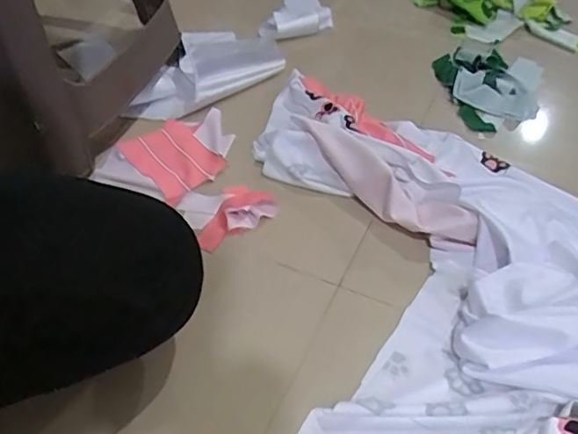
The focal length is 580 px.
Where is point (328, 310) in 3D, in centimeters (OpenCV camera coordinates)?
(4.1, 9.6, 58.9)

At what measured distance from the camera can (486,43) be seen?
89.8 cm

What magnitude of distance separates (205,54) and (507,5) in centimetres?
48.5

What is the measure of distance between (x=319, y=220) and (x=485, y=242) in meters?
0.18

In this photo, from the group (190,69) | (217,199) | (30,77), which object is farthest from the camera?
(190,69)

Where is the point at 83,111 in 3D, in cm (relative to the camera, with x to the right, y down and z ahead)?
(-24.2, -12.4, 67.5)

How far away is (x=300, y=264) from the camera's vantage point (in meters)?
0.62

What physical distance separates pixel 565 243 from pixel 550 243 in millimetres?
15

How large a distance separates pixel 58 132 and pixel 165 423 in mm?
348

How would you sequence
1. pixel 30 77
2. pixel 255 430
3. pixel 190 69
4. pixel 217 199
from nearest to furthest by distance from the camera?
pixel 255 430, pixel 30 77, pixel 217 199, pixel 190 69

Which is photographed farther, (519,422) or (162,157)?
(162,157)

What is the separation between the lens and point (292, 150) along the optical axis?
2.368 ft

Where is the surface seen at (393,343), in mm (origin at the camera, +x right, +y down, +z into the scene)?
(102, 123, 560)

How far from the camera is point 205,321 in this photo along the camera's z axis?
1.887 ft

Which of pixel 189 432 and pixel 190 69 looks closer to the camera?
pixel 189 432

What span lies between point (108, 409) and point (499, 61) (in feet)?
2.23

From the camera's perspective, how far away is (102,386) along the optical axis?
527 millimetres

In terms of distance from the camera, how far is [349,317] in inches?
22.97

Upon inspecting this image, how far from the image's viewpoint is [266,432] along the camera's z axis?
0.49 meters

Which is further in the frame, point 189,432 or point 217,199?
point 217,199

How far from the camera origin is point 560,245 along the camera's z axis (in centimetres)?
61.6

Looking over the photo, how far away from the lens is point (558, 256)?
2.006 feet

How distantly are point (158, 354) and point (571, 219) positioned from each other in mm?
472
